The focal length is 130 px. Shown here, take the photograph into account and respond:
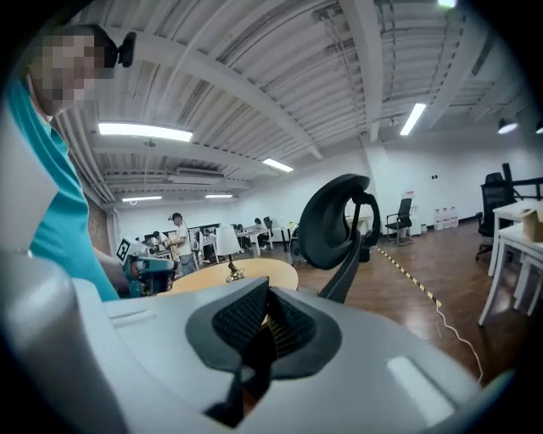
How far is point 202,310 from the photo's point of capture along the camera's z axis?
0.052 meters

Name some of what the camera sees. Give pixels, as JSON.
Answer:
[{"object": "table", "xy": [270, 272]}]
